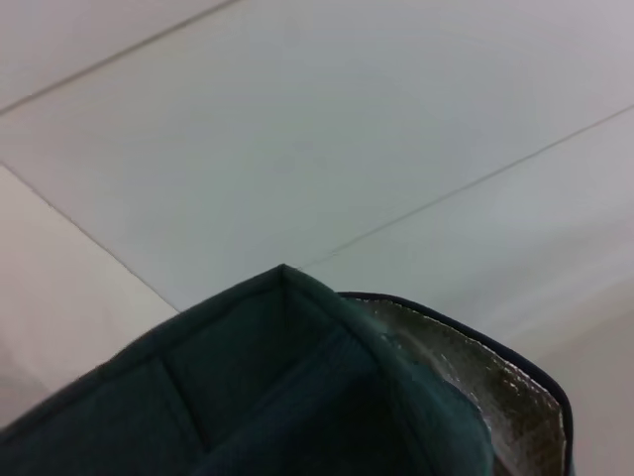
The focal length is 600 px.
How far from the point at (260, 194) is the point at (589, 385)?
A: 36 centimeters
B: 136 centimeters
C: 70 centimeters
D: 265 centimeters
B
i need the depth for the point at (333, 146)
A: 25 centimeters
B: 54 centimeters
B
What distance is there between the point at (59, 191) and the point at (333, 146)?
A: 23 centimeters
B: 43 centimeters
A
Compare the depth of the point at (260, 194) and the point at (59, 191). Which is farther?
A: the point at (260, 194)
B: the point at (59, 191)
A
